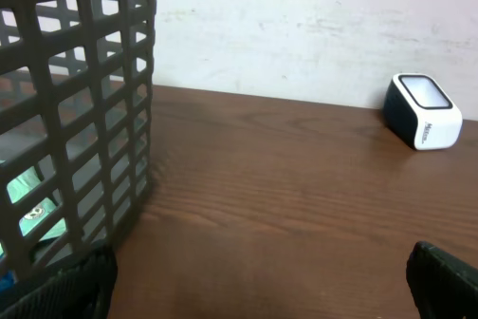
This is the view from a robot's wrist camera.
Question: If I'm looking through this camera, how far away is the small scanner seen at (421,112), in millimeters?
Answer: roughly 467 millimeters

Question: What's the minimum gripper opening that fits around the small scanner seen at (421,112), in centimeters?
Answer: roughly 14.0 centimeters

